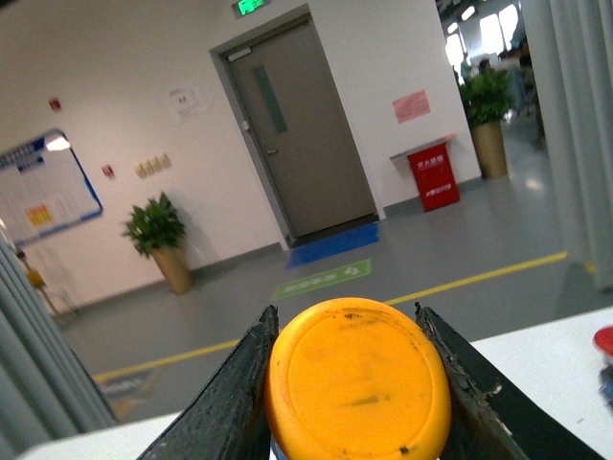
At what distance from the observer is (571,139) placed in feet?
4.90

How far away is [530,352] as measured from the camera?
17.00 inches

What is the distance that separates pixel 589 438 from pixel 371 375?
1.198 ft

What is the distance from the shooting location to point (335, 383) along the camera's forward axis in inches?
2.86

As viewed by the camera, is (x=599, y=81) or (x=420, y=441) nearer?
(x=420, y=441)

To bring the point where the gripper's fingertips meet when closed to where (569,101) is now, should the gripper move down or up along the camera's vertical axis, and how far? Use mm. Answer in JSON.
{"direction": "up", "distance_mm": 501}

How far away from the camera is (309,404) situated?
7.0 cm

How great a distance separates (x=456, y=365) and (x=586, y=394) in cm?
38.7

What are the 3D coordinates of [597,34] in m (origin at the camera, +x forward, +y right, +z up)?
(1.185, 0.908, 0.624)

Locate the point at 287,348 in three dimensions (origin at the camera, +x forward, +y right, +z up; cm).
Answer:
(7.8, -0.4, -2.3)

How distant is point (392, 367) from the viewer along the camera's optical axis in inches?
2.94

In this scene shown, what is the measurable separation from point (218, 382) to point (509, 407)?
0.05 metres

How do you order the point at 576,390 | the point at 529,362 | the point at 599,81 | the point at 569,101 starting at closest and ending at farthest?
1. the point at 576,390
2. the point at 529,362
3. the point at 599,81
4. the point at 569,101

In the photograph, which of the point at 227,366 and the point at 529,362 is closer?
the point at 227,366

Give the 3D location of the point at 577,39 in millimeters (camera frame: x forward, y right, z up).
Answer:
(1268, 907, 653)

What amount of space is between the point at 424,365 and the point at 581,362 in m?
0.42

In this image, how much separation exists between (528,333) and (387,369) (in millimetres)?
471

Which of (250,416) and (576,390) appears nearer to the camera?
(250,416)

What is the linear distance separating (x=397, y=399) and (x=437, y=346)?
0.69 inches

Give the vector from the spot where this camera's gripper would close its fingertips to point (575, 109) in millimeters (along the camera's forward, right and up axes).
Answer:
(1255, 956, 470)

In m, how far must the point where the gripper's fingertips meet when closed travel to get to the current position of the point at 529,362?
0.41

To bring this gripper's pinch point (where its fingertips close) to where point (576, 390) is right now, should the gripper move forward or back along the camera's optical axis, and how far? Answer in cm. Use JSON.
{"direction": "forward", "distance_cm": 26.4}

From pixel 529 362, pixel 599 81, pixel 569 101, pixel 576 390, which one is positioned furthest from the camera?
pixel 569 101

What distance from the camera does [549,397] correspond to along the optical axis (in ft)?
1.21

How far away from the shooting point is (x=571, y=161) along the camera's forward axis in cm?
153.5

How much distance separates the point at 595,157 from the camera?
137.9cm

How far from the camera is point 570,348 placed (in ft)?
1.36
